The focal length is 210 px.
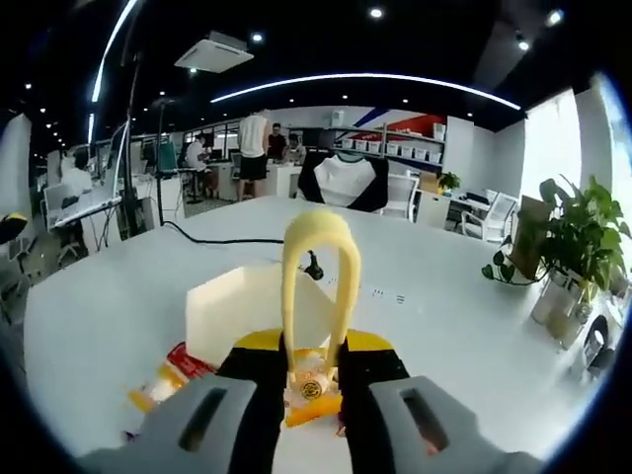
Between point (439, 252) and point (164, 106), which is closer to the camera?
point (439, 252)

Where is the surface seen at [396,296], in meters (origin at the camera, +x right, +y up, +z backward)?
(0.149, -0.110, -0.340)

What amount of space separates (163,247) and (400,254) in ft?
2.019

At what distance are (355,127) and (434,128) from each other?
1887 mm

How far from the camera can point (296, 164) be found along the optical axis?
12.795 feet

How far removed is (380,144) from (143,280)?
4809 millimetres

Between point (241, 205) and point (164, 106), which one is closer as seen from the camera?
point (241, 205)

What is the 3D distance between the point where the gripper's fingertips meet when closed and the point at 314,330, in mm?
135

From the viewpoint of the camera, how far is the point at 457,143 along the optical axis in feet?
11.038

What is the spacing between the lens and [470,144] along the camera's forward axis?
3.218 metres

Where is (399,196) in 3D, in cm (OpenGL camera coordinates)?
(91.6, 41.9, -205.1)

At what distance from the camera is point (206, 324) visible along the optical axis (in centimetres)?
23.6

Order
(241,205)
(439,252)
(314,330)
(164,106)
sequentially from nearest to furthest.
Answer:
(314,330)
(439,252)
(241,205)
(164,106)

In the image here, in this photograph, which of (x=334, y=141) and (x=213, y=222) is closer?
(x=213, y=222)

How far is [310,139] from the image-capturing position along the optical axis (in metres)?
3.515

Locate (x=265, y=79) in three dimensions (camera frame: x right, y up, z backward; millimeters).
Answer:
(-994, 3228, -3329)

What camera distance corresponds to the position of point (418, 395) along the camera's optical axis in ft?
0.146

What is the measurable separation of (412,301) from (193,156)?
4.063 meters

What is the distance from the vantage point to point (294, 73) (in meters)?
3.096

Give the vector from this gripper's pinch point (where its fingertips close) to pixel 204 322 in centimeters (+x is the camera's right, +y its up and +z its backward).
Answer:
(-15.8, -6.2, -10.9)

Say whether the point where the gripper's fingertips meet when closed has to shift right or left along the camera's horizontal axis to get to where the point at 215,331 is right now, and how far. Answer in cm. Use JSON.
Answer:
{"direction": "left", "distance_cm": 13.9}

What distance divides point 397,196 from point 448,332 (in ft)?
6.622

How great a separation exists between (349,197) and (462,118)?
4.445 metres

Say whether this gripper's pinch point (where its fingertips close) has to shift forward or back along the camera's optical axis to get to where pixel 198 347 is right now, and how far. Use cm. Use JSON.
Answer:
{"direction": "forward", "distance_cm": 5.4}

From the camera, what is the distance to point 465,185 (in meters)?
3.496

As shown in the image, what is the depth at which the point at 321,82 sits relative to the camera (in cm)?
378.1

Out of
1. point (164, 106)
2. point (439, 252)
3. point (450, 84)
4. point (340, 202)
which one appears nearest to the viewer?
point (439, 252)
